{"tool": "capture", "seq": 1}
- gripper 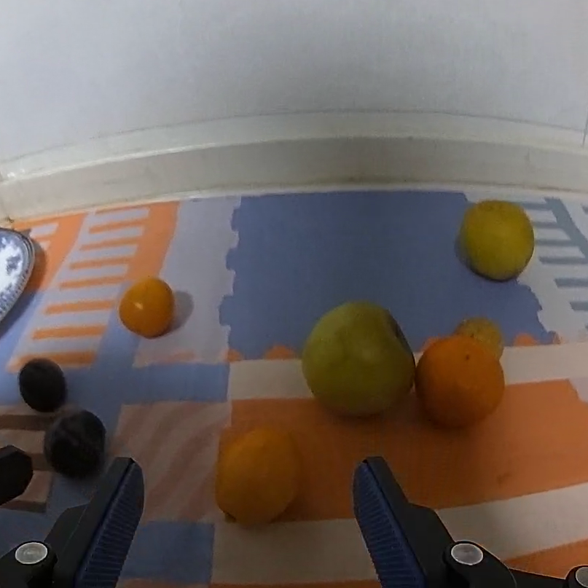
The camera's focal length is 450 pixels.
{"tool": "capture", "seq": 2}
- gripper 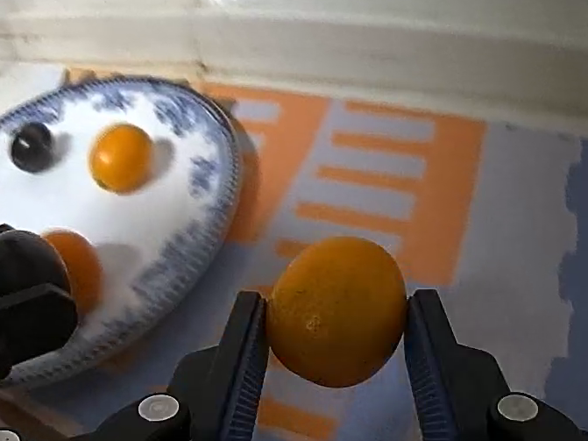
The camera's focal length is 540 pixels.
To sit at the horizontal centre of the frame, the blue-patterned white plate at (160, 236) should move right.
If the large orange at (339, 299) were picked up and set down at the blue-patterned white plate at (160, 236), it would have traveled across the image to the left.
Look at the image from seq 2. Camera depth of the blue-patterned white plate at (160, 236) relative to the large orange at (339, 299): farther.
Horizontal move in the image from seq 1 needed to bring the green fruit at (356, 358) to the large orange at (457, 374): right.
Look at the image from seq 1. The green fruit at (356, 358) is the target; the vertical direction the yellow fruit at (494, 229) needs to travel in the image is down.
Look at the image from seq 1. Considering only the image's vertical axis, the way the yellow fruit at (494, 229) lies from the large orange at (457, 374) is up.
